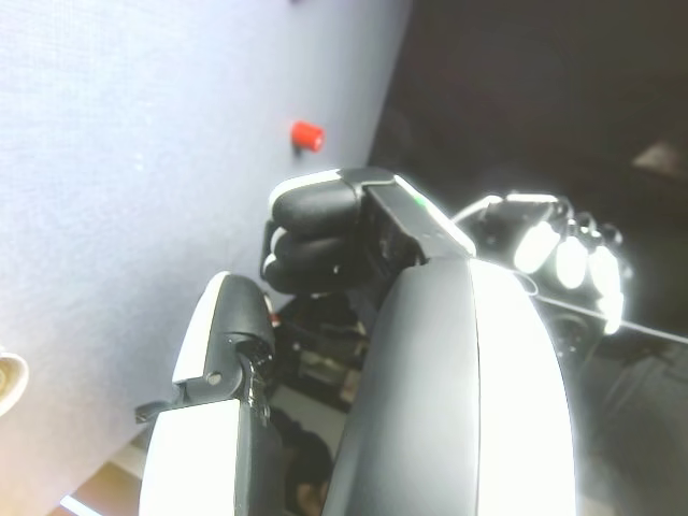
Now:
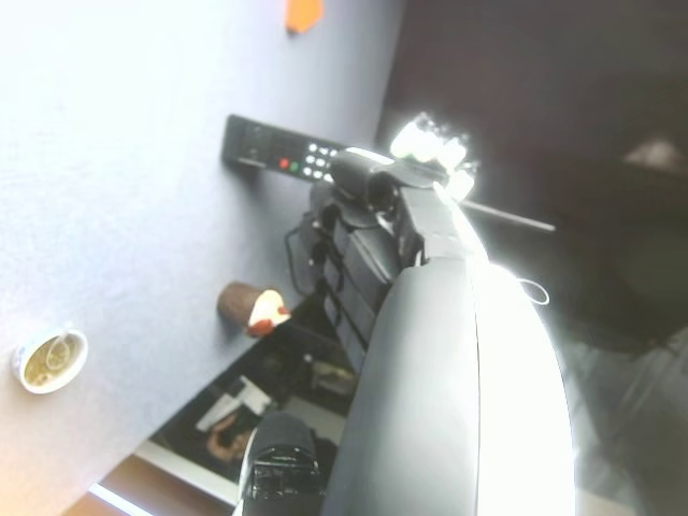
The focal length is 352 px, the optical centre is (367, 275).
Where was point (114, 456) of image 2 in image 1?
[74, 479]
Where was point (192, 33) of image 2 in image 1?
out of view
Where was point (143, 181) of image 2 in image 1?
[106, 164]
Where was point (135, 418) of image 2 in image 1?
[98, 437]
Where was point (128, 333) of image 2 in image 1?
[87, 346]
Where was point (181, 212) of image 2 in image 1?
[155, 203]
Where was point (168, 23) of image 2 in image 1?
out of view
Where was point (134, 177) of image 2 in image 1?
[94, 160]
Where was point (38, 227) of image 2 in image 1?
out of view
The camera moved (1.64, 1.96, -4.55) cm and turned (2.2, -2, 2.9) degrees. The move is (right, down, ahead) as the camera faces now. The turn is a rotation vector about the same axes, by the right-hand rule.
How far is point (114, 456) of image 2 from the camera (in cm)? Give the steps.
In image 1: (74, 479)
Lens distortion: too large to triangulate
Depth by eye ≈ 33.0 cm
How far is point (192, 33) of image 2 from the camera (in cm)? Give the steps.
In image 1: out of view, so can't triangulate
Depth by eye ≈ 23.4 cm
